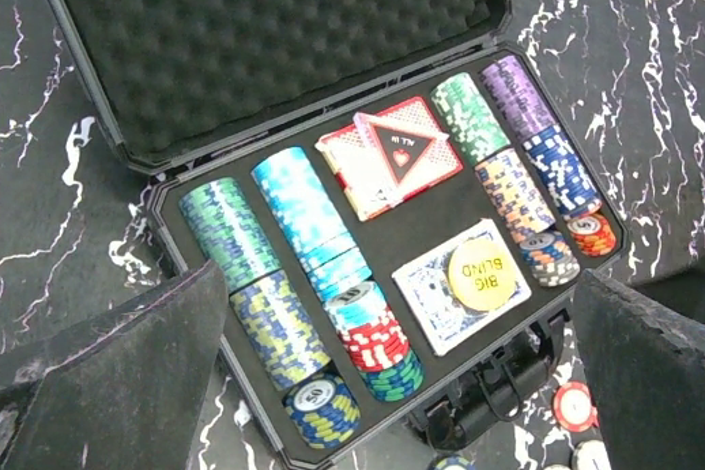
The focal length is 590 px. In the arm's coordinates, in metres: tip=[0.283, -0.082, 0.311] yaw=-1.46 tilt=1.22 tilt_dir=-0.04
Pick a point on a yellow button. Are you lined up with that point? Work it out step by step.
Yellow button: at (481, 267)
Where the gripper would land if it went straight down: (256, 348)
Gap right in the image ≈ 0.147 m
Gap up in the image ≈ 0.058 m
Image right, in the arm's axes = (cos(yaw), sin(yaw)) = (cos(-1.46), sin(-1.46)) = (0.111, -0.994)
Image up, in the arm's axes = (-sin(yaw), cos(yaw)) = (0.994, 0.111)
Move = gap right × image right + gap up × image up = 0.147 × (0.111, -0.994) + 0.058 × (0.994, 0.111) = (0.074, -0.140) m
Goal = tip + move = (0.283, -0.082) + (0.074, -0.140) = (0.357, -0.222) m
Distance to move = √(0.074² + (-0.140)²) = 0.158 m
Lined up (within 0.02 m)? 0.158 ≥ 0.02, so no
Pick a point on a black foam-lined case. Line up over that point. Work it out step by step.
Black foam-lined case: at (272, 4)
Where the gripper would land if it went straight down: (256, 348)
Gap right in the image ≈ -0.010 m (measured parallel to the ground, though from here the point appears right of the landing spot)
Gap up in the image ≈ 0.225 m
Image right, in the arm's axes = (cos(yaw), sin(yaw)) = (cos(-1.46), sin(-1.46)) = (0.111, -0.994)
Image up, in the arm's axes = (-sin(yaw), cos(yaw)) = (0.994, 0.111)
Move = gap right × image right + gap up × image up = -0.010 × (0.111, -0.994) + 0.225 × (0.994, 0.111) = (0.223, 0.035) m
Goal = tip + move = (0.283, -0.082) + (0.223, 0.035) = (0.506, -0.047) m
Distance to move = √(0.223² + 0.035²) = 0.226 m
Lined up before moving (within 0.02 m)? 0.226 ≥ 0.02, so no
